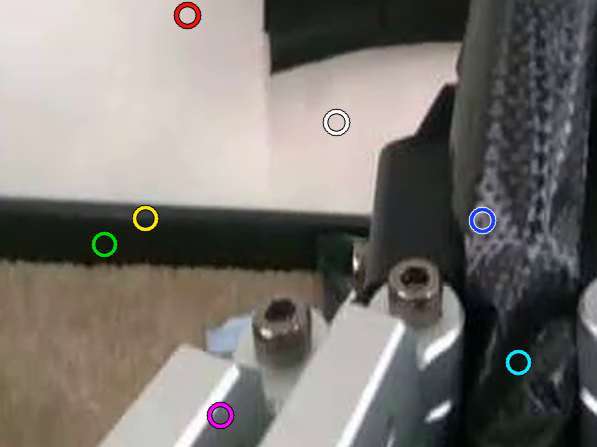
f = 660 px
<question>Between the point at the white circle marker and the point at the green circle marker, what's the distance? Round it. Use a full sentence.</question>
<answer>Measured point to point, the point at the white circle marker and the point at the green circle marker are 0.20 meters apart.</answer>
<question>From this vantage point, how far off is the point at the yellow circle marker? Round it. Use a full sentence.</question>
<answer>Measured from the camera, the point at the yellow circle marker is 0.57 meters away.</answer>
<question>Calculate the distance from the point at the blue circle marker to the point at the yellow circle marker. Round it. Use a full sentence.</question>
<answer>The distance from the point at the blue circle marker to the point at the yellow circle marker is 0.49 meters.</answer>
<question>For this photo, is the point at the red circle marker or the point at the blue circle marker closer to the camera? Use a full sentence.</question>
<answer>Between the point at the blue circle marker and the point at the red circle marker, the nearer to the camera turns out to be the point at the blue circle marker.</answer>
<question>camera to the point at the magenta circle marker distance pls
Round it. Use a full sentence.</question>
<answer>The camera sees the point at the magenta circle marker at a depth of 0.08 meters.</answer>
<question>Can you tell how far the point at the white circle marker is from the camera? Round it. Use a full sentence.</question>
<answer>The distance from the camera to the point at the white circle marker comes out to 0.53 meters.</answer>
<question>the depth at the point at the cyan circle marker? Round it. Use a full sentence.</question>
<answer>The distance from the camera to the point at the cyan circle marker comes out to 0.09 meters.</answer>
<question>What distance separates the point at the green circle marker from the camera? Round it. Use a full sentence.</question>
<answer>Seen from the camera, the point at the green circle marker lies at a depth of 0.58 meters.</answer>
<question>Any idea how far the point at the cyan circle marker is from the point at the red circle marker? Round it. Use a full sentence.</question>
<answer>A string stretched from the point at the cyan circle marker to the point at the red circle marker would measure 0.40 meters.</answer>
